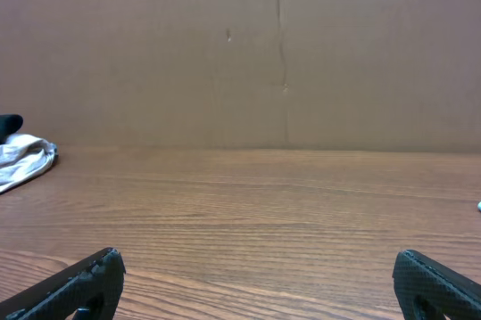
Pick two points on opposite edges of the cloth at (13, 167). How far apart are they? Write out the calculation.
Physical size ≈ 8.6 cm
Endpoints: (2, 144), (20, 182)
Apparent size = √((20 - 2)² + (182 - 144)²) = 42 px
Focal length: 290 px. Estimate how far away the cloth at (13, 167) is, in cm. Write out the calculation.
Distance from the camera = focal length × physical size / apparent size = 290 × 8.6 / 42 = 59.4 cm
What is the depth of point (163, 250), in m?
0.38
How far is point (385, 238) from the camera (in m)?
0.37
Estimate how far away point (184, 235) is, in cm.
40.4
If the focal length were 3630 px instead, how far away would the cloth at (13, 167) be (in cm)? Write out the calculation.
Distance from the camera = focal length × physical size / apparent size = 3630 × 8.6 / 42 = 743.3 cm
